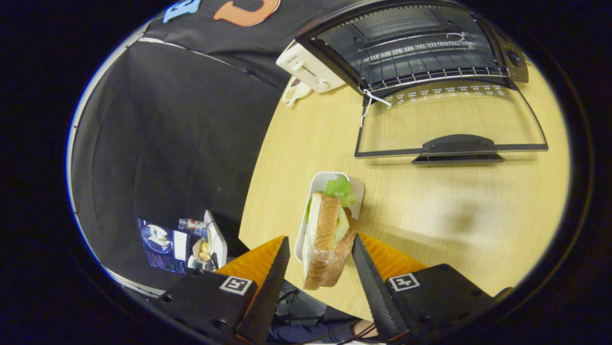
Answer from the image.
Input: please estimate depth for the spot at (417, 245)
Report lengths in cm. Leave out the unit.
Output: 14.9
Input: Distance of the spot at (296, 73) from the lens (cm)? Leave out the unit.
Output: 30.7
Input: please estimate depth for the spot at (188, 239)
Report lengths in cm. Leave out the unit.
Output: 74.5
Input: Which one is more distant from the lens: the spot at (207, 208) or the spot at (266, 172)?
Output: spot at (207, 208)
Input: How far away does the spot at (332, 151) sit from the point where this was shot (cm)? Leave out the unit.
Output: 30.1
